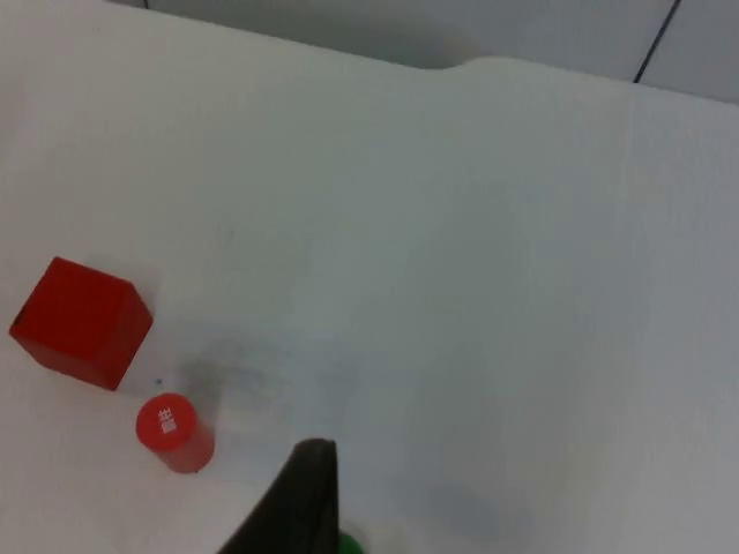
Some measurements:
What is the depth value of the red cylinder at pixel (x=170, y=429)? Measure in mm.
343 mm.

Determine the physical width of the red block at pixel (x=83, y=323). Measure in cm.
6.5 cm.

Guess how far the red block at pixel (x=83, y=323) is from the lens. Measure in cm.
37.5 cm.

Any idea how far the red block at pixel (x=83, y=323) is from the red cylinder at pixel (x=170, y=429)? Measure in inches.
3.2 in.

